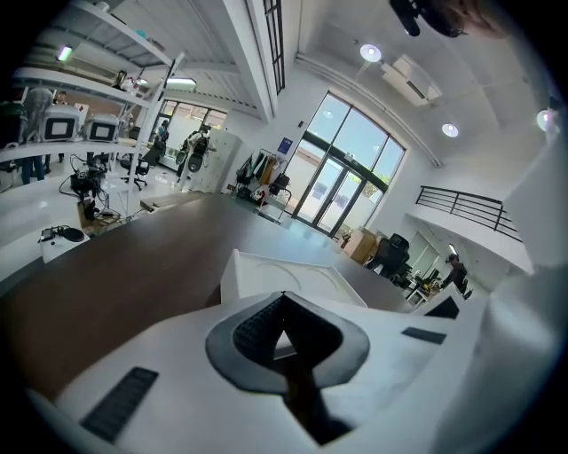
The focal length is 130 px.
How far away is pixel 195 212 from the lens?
1.246ft

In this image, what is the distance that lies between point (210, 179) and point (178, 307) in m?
4.17

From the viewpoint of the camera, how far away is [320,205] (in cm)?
455.8

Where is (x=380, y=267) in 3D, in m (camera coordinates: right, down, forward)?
(1.534, 0.684, 1.795)

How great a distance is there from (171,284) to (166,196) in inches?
122.24

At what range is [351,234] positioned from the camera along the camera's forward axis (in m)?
4.17

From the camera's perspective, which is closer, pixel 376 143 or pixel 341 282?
pixel 341 282

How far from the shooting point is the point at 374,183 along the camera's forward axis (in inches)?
163.85

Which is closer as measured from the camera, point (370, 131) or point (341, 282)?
point (341, 282)

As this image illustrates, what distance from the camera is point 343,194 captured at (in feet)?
14.47

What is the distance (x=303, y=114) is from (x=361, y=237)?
4.09m

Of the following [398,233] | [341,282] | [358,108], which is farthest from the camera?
[398,233]

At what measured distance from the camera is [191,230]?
0.30 meters

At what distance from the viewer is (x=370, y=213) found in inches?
177.57

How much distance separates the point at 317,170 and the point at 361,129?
224.3cm

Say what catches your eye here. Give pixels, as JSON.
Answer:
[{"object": "box", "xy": [284, 270]}]

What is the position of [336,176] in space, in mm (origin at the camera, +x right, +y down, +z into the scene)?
(1813, -1650, 4222)

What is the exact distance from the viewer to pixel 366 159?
3939 millimetres
